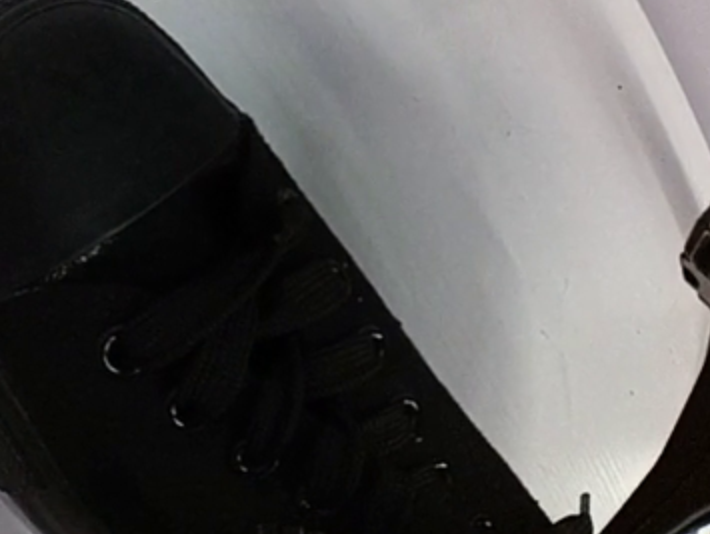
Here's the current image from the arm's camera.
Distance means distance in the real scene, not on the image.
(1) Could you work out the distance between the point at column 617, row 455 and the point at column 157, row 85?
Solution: The distance of the point at column 617, row 455 from the point at column 157, row 85 is about 0.278 m.
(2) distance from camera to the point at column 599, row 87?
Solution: From where the picture was taken, the point at column 599, row 87 is about 0.404 m away.
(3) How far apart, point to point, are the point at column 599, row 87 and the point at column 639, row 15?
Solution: Taking depth into account, the point at column 599, row 87 and the point at column 639, row 15 are 0.193 m apart.
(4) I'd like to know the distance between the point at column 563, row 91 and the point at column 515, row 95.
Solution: The segment joining the point at column 563, row 91 and the point at column 515, row 95 has a length of 0.059 m.
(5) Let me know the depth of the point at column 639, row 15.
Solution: From the look of it, the point at column 639, row 15 is 0.535 m from the camera.
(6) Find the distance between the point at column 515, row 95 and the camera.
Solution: Measured from the camera, the point at column 515, row 95 is 0.318 m away.
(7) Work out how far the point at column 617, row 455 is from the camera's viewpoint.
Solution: The range from the camera to the point at column 617, row 455 is 0.308 m.
